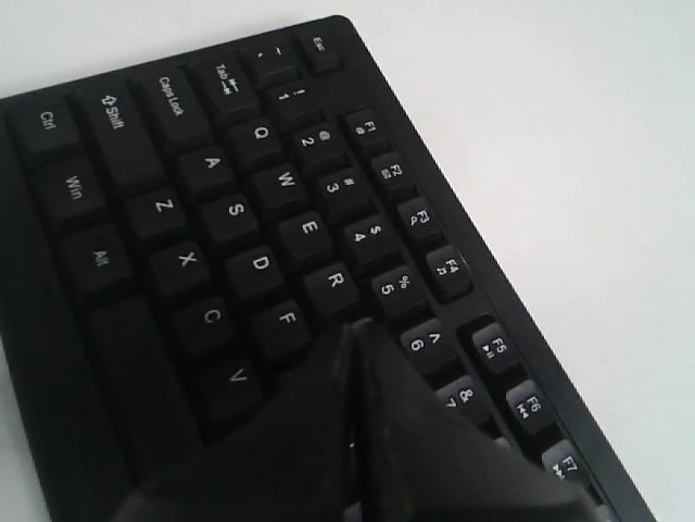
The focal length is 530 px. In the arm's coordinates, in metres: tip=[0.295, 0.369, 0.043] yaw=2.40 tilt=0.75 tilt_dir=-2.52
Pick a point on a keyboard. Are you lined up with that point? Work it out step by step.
Keyboard: pixel (211, 203)
Going straight down, the gripper lands at: (326, 400)
Error right in the image ~ -0.038 m
Error up in the image ~ 0.058 m
Image right, in the arm's axes = (cos(yaw), sin(yaw)) = (cos(2.40), sin(2.40)) = (-0.737, 0.675)
Image up, in the arm's axes = (-sin(yaw), cos(yaw)) = (-0.675, -0.737)
Move = error right * image right + error up * image up = -0.038 * (-0.737, 0.675) + 0.058 * (-0.675, -0.737) = (-0.011, -0.068) m
New position = tip + move = (0.295, 0.369) + (-0.011, -0.068) = (0.284, 0.301) m
Length of the move = sqrt((-0.011)**2 + (-0.068)**2) = 0.069 m
Lined up (within 0.02 m)? 0.069 >= 0.02, so no
